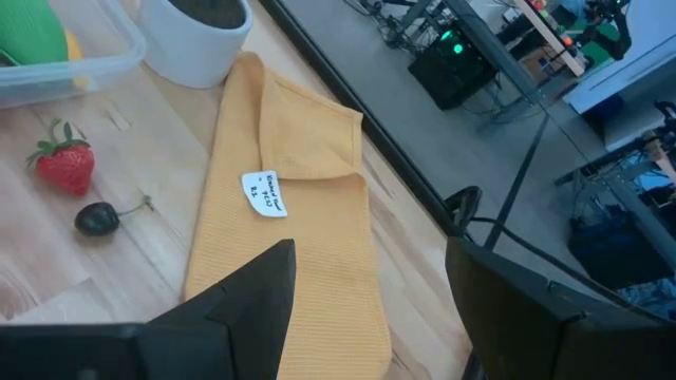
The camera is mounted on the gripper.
Depth of the spot at pixel x=573, y=208 from the viewer?
a) 5 ft
b) 10 ft
c) 2 ft
d) 22 ft
Answer:
b) 10 ft
what depth is the spot at pixel x=472, y=98 at
a) 3 ft
b) 10 ft
c) 7 ft
d) 5 ft
Answer:
b) 10 ft
Give the depth of the spot at pixel x=431, y=150 relative to the camera.
a) 4 ft
b) 1 ft
c) 8 ft
d) 2 ft
Answer:
c) 8 ft
Which has the larger depth value, the spot at pixel x=489, y=333 or the spot at pixel x=537, y=201?
a) the spot at pixel x=489, y=333
b) the spot at pixel x=537, y=201
Answer:
b) the spot at pixel x=537, y=201
What is the distance between the camera and the spot at pixel x=540, y=182?
a) 11 ft
b) 8 ft
Answer:
a) 11 ft
